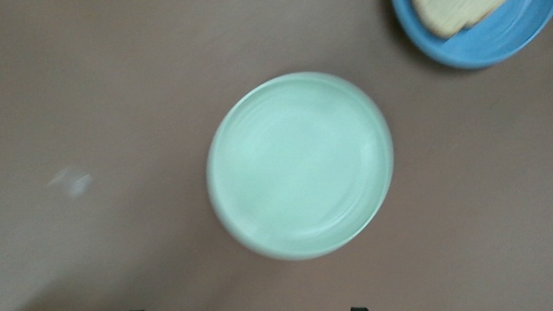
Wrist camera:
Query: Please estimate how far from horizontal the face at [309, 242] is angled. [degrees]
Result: 23
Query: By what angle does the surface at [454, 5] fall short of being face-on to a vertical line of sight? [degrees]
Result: 16
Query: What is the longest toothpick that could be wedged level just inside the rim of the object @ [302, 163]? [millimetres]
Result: 191
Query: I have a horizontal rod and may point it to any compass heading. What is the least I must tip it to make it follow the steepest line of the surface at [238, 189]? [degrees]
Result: 11
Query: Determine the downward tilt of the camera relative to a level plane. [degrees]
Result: 78
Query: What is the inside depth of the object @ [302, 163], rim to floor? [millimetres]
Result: 12
